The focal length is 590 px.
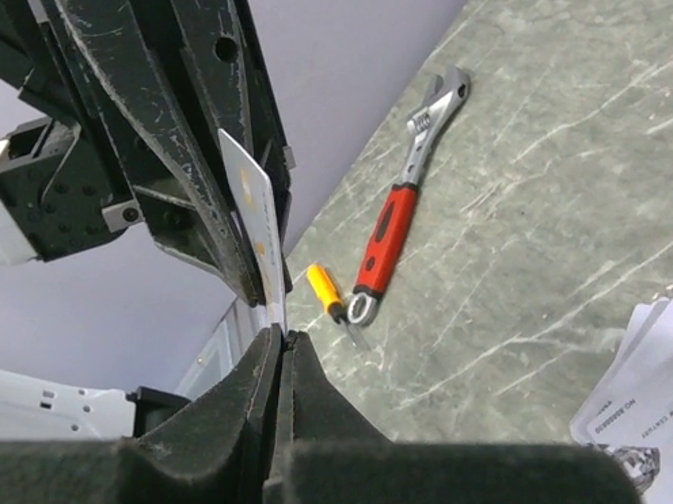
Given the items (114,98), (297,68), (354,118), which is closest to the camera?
(114,98)

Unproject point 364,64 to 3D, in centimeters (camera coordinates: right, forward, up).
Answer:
(3.0, 65.3, 20.6)

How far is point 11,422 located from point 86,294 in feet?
1.09

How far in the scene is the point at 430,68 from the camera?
61.6 centimetres

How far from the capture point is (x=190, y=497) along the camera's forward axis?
1.68 inches

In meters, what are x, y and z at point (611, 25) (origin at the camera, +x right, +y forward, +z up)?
(0.195, 0.431, 0.162)

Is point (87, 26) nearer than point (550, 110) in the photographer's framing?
Yes

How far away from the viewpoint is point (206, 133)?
185 millimetres

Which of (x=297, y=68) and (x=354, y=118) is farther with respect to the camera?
(x=354, y=118)

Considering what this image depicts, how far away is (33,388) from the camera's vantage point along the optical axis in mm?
425

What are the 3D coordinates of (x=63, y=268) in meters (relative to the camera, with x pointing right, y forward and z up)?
(-0.330, 0.692, -0.020)

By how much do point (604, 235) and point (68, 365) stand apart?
67.4 cm

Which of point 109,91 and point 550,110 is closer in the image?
point 109,91

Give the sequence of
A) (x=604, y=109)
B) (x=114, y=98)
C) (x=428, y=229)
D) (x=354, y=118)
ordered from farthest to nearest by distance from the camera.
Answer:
(x=354, y=118) > (x=428, y=229) > (x=604, y=109) > (x=114, y=98)

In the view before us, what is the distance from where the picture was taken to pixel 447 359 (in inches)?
16.64

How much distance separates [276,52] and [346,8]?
86 mm

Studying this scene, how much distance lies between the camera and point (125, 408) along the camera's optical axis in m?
0.46

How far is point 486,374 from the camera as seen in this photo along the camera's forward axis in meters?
0.39

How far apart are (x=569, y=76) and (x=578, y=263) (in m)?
0.16

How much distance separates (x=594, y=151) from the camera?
394mm

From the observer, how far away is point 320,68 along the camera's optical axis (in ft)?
2.11

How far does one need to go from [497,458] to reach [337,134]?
2.194ft

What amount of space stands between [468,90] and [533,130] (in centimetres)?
11.3
